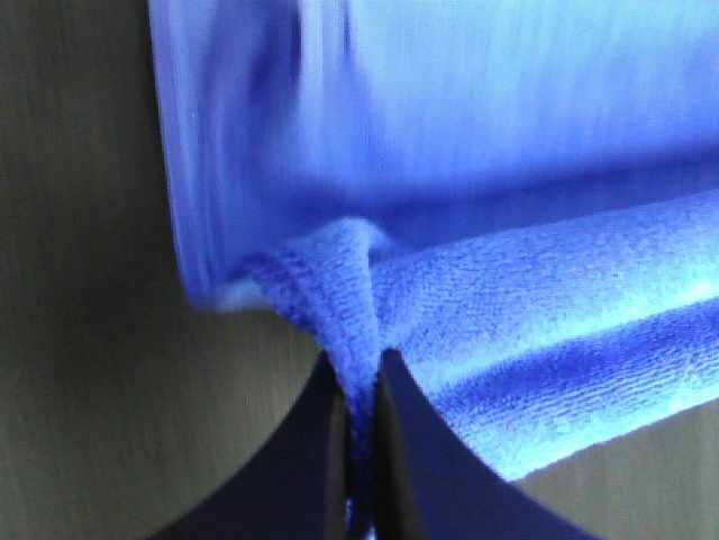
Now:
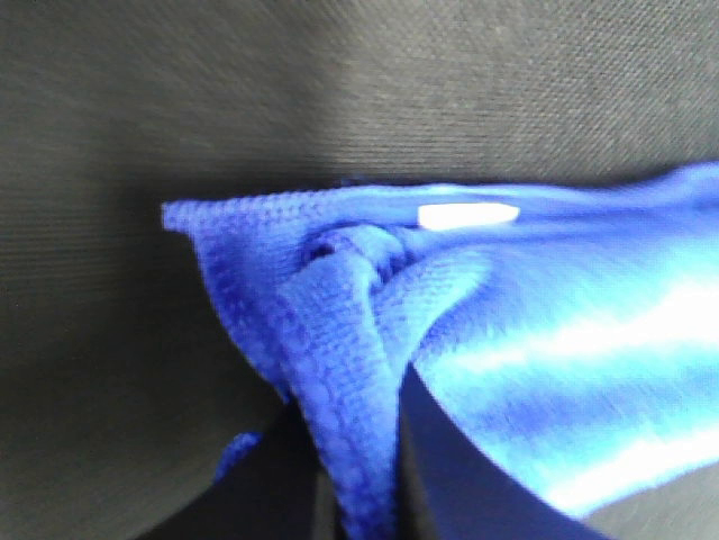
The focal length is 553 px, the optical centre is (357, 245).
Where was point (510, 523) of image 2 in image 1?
on the gripper
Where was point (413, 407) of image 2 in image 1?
on the gripper
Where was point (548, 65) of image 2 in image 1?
out of view
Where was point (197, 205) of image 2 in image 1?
out of view
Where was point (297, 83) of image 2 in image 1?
out of view
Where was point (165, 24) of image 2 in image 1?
out of view
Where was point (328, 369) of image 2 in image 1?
moved
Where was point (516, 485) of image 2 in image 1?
on the gripper
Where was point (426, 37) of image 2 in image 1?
out of view
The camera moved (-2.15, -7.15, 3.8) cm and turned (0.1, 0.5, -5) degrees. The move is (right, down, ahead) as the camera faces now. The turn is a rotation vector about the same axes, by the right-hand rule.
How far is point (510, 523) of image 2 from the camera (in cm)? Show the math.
Same point in image 1: it moves with the camera, so can't triangulate
Depth by eye ≈ 6.1 cm
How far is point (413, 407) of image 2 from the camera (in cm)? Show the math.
Same point in image 1: it moves with the camera, so can't triangulate
Depth by eye ≈ 9.2 cm
